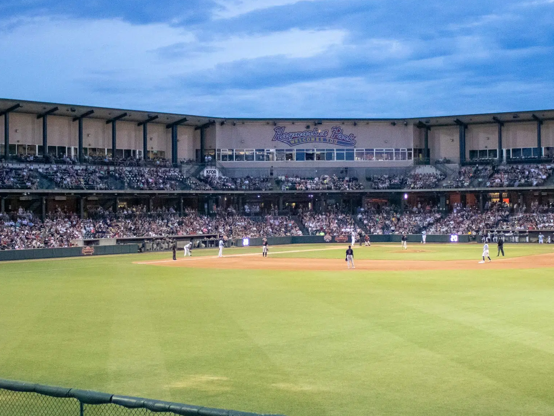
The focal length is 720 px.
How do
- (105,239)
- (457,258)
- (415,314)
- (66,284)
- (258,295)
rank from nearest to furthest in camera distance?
(415,314), (258,295), (66,284), (457,258), (105,239)

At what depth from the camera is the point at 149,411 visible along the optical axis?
12563 millimetres

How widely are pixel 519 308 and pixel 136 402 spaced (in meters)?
18.7

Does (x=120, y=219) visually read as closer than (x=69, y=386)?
No

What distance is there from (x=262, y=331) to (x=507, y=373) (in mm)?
7860

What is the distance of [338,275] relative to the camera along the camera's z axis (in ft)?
128

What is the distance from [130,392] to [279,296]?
15.8 meters

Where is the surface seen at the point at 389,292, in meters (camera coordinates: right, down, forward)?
(4.78, 3.56, 30.46)

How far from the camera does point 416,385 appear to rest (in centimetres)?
1430

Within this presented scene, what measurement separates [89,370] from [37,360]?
1841mm

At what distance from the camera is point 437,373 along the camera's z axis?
15.4 meters

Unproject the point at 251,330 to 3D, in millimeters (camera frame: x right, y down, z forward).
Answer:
(-748, 3581, 21154)

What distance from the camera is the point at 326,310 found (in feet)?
82.3

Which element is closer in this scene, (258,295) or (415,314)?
(415,314)

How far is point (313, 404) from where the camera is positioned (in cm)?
1299

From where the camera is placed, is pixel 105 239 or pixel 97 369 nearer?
pixel 97 369

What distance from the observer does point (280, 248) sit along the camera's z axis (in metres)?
69.5

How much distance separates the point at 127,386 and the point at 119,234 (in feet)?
181

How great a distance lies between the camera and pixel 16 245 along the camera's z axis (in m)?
58.4

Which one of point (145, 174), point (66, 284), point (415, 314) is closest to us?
point (415, 314)

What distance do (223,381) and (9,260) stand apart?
44047 millimetres

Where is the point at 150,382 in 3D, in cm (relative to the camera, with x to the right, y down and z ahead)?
(-259, 356, 1485)

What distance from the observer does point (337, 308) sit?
25.6 metres
